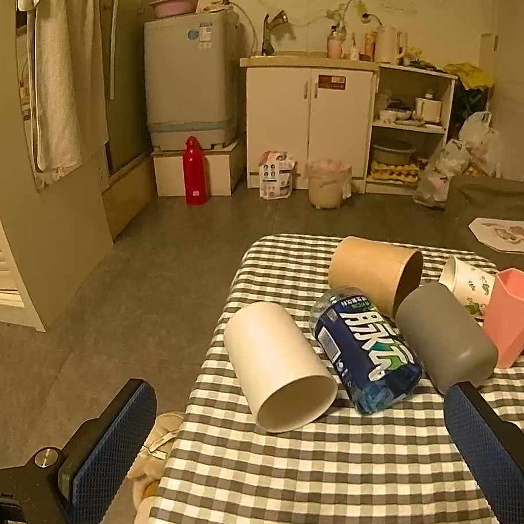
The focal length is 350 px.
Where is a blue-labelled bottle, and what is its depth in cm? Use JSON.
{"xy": [376, 367], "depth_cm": 26.1}
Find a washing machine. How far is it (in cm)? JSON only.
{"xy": [192, 51], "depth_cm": 147.5}
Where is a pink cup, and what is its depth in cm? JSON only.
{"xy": [519, 303], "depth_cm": 28.6}
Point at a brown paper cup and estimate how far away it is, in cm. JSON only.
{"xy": [386, 272], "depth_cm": 35.7}
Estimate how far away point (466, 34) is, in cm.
170.5
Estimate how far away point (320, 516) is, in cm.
21.7
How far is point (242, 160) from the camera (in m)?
2.068
